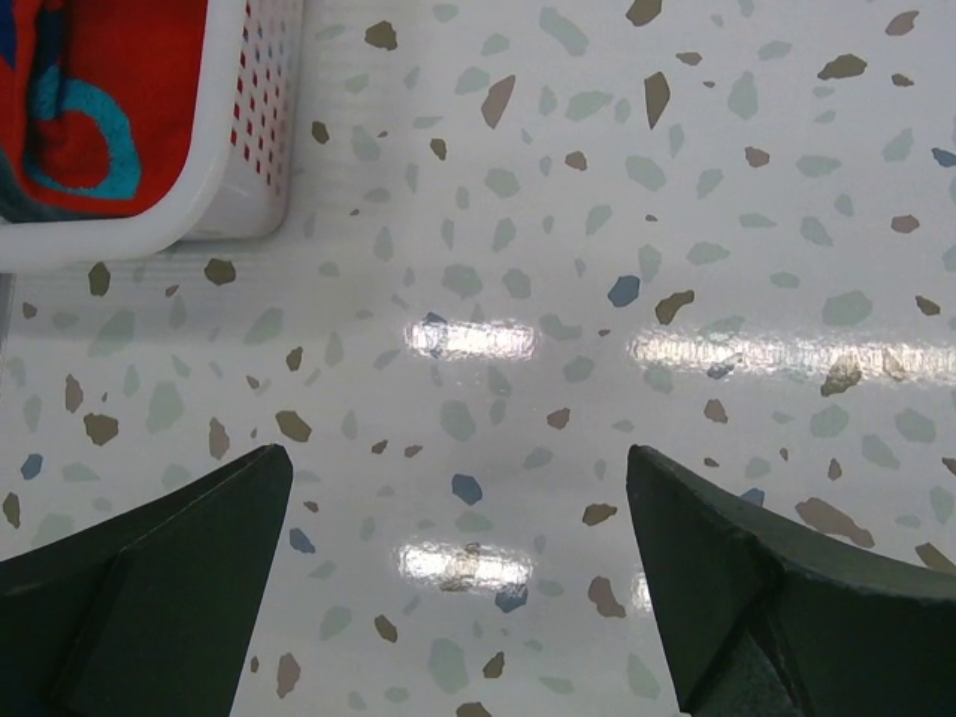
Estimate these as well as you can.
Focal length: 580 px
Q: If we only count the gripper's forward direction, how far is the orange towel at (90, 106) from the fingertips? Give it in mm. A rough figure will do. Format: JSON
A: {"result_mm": 195}
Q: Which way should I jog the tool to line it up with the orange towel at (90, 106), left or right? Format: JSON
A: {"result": "left"}
